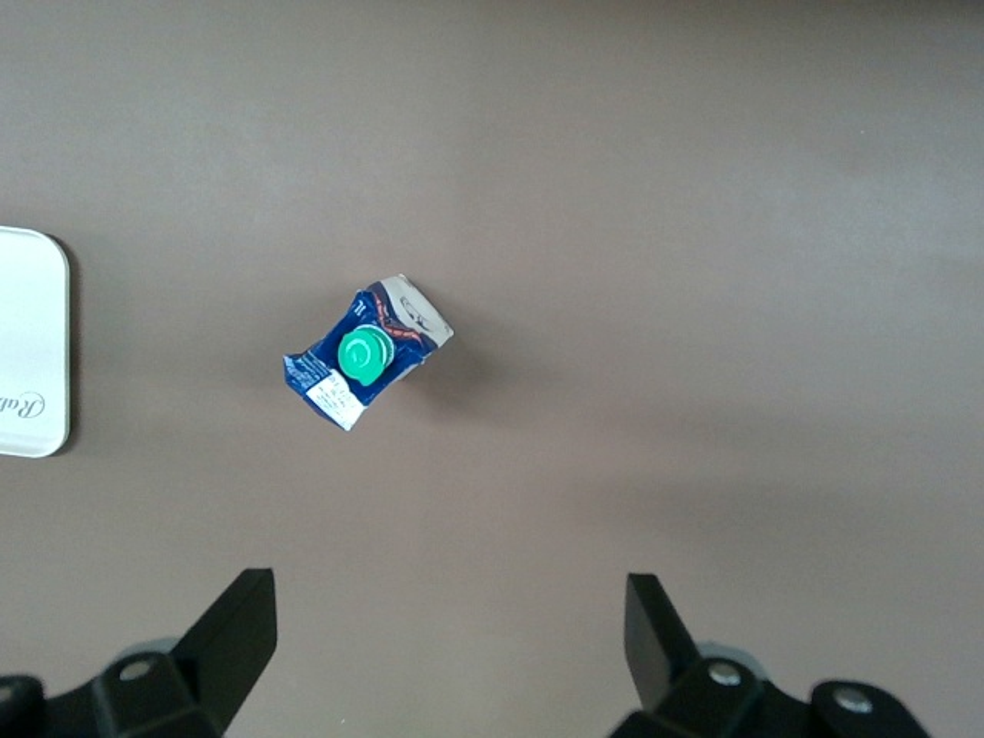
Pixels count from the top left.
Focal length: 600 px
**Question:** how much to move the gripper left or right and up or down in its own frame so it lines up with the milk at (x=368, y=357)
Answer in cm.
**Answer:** 6.7 cm left, 4.4 cm up

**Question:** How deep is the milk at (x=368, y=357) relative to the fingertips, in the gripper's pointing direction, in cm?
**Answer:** around 21.6 cm

